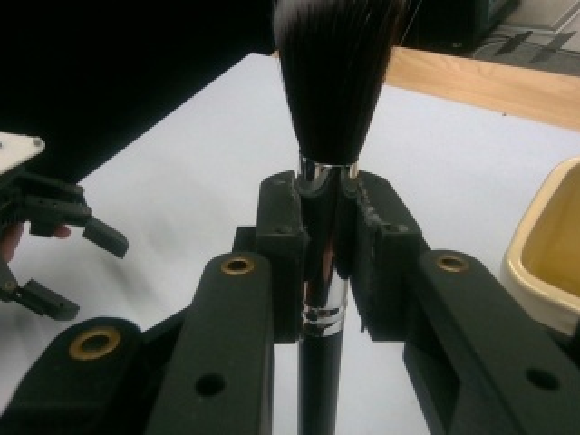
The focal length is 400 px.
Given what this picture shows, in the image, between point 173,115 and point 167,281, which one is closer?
point 167,281

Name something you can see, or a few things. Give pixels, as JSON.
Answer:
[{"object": "brush", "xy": [327, 136]}]

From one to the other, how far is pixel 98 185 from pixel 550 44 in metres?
1.633

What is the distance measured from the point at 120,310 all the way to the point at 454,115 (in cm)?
36.8

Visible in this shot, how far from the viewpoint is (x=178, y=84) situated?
119.4cm

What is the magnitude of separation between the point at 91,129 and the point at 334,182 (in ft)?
3.691

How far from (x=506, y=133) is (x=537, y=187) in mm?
69

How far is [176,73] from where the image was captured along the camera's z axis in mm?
1180

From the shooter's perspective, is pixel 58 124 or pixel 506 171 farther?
pixel 58 124

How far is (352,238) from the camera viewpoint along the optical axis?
94mm

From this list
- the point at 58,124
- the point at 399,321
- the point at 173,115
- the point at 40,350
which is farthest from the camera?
the point at 58,124

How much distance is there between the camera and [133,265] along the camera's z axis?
397 mm

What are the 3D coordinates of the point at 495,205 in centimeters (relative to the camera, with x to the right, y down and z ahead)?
(16.1, -0.9, 30.6)

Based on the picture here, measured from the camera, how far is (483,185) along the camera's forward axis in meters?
0.321

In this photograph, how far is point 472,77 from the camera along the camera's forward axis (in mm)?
445

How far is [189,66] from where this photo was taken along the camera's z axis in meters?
1.203

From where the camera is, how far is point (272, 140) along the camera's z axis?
1.482 feet

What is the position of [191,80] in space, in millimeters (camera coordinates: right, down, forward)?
(-306, -425, 1223)
